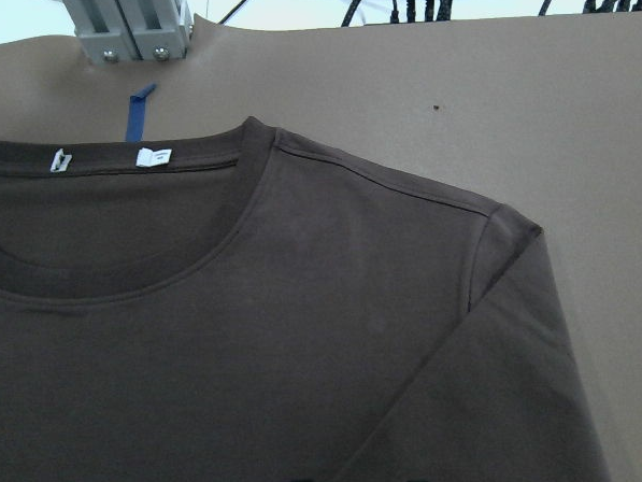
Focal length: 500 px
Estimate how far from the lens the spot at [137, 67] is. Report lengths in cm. 32.5
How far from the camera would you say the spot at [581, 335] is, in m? 0.239
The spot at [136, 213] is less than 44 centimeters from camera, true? yes
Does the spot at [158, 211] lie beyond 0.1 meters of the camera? yes
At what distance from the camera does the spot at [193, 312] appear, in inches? 9.7
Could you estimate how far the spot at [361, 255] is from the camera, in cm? 26.0
